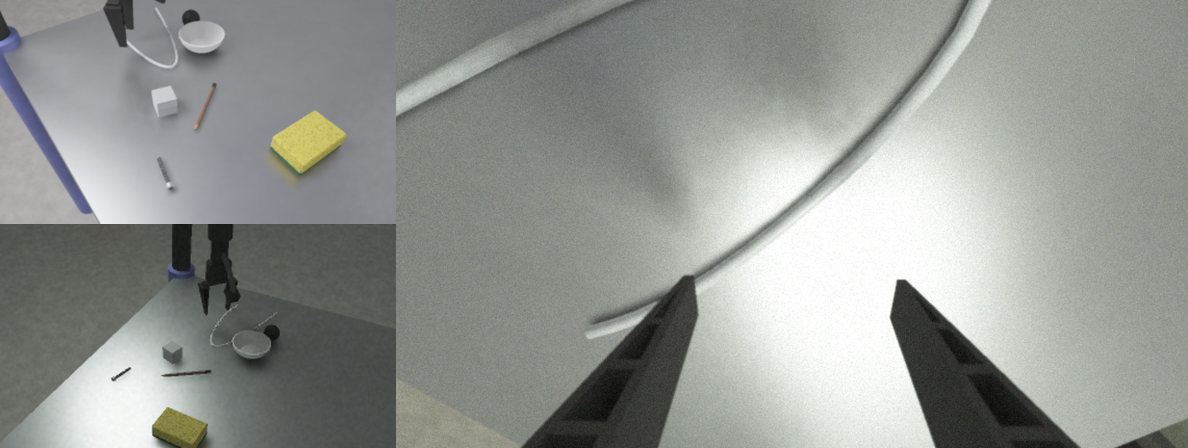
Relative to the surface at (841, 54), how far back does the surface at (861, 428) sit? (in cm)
Just about 8.0 centimeters.

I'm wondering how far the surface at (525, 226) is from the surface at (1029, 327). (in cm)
About 22.4 centimeters apart.

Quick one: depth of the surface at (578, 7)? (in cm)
About 9.6 centimeters from the camera.

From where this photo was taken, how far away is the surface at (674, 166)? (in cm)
It's 12.3 centimeters away.

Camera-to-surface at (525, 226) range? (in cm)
Somewhere near 13.2 centimeters.

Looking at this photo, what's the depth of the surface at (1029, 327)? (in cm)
Around 16.0 centimeters.

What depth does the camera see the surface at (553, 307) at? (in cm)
Somewhere near 14.9 centimeters.

